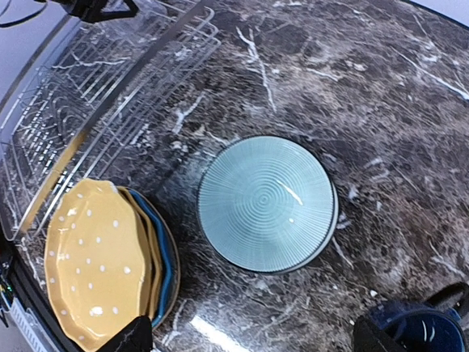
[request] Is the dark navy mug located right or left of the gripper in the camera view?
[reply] right
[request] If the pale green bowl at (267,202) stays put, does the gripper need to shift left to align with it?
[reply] nope
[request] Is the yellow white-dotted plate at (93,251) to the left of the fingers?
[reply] yep
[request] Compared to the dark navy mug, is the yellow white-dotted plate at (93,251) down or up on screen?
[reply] up
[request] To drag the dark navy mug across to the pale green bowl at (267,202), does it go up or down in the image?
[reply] up
